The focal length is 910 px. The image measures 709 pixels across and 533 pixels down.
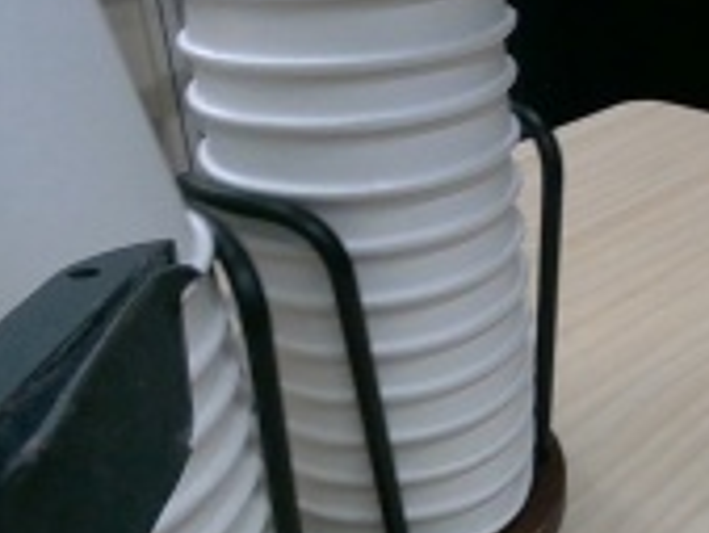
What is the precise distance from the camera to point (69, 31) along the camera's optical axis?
163 mm

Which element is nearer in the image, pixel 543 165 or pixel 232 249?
pixel 232 249

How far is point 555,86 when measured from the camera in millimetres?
1348

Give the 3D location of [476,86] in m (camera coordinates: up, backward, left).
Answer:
(0.044, -0.218, -0.030)

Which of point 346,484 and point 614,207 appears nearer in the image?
point 346,484

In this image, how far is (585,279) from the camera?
16.59 inches

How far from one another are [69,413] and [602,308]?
348 millimetres

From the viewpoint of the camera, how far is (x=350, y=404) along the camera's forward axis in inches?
9.50

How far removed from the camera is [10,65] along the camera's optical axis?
6.08 inches

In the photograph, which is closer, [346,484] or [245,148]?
[245,148]

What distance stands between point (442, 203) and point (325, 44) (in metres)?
0.048

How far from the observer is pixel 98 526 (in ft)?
0.269

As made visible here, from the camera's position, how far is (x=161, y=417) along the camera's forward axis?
0.095 meters

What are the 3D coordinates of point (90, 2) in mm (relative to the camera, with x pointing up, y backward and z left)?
(48, -171, 47)

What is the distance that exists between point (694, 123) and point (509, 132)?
1.296 ft

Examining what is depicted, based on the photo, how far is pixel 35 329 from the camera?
0.082 m

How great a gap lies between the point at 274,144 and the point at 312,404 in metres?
0.072

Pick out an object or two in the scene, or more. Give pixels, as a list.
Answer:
- wire [367, 363]
